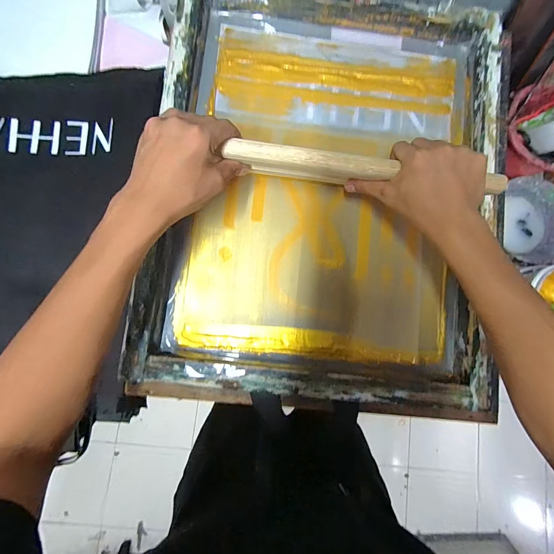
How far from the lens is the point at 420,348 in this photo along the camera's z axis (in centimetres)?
41.6

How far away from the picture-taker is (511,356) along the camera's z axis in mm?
258

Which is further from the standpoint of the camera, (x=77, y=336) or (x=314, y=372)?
(x=314, y=372)

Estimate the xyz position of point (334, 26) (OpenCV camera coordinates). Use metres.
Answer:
(0.088, -0.377, 0.429)

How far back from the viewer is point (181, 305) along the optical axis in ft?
1.368

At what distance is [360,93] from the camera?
431 mm

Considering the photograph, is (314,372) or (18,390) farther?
(314,372)

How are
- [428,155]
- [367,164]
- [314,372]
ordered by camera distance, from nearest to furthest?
[428,155], [367,164], [314,372]

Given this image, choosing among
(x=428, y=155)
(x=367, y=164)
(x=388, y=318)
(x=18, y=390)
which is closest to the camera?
(x=18, y=390)

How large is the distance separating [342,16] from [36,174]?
1.801 feet

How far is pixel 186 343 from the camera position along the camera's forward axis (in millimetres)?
410

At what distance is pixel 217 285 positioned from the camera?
0.416 m

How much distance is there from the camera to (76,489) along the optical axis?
4.190 ft

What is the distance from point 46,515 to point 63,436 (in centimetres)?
139.5

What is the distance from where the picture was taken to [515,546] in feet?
4.094

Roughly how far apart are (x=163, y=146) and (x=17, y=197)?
0.413m

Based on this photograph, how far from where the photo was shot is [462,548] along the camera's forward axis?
4.071 feet

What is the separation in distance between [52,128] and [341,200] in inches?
20.29

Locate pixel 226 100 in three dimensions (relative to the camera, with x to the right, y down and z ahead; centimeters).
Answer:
(-7.2, -25.6, 42.6)

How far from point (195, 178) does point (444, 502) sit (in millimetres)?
1624

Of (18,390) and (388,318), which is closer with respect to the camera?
(18,390)

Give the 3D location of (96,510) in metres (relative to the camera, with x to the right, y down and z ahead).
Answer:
(-0.702, 0.909, 1.287)

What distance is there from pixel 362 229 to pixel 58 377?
1.234ft
